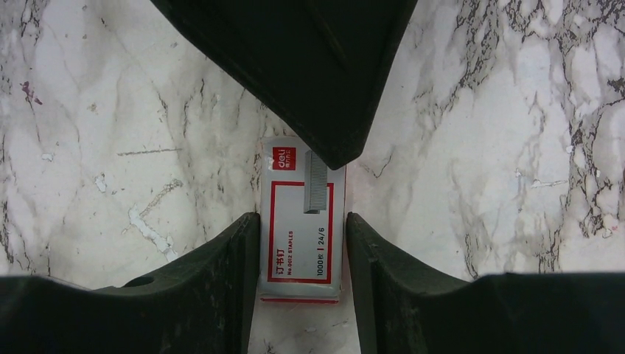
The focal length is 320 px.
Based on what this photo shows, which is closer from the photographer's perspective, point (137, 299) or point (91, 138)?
point (137, 299)

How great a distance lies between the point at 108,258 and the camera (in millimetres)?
155

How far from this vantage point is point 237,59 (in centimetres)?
7.4

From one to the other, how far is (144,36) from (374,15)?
0.13m

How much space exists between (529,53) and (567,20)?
0.98 inches

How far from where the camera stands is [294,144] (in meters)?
0.14

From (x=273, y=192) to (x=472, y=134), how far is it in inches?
3.88

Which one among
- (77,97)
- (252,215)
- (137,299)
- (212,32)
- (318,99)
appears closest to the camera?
(137,299)

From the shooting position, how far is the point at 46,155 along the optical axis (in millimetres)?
157

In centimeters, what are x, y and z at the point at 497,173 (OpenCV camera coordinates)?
(8.8, -0.3, 15.2)

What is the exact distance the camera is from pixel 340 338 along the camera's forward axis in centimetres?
15.1

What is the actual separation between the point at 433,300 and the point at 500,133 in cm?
13.7

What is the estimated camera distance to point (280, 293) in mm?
138

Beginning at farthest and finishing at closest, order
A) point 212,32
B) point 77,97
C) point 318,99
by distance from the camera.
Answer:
point 77,97
point 318,99
point 212,32

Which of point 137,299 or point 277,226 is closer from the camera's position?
point 137,299

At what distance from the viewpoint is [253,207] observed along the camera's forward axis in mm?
154

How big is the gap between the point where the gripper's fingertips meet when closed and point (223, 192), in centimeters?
4.1

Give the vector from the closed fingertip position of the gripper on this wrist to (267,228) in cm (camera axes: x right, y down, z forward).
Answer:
(-1.5, 0.3, -1.1)

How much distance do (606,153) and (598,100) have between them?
0.03 metres

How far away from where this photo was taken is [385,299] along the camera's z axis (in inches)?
2.71

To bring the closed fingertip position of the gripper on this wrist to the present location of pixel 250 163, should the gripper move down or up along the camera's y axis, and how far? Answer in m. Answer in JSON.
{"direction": "up", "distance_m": 0.026}

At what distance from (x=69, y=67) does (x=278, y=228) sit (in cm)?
13.4

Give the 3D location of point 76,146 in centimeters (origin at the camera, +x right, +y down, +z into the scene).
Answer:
(-11.8, -1.6, 15.7)

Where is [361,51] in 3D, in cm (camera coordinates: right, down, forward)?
(1.2, -3.4, 8.4)

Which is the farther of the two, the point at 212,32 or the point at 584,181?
the point at 584,181

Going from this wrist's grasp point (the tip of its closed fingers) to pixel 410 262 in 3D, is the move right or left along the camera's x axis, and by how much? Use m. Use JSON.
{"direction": "right", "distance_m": 0.032}

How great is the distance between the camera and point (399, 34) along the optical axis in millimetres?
83
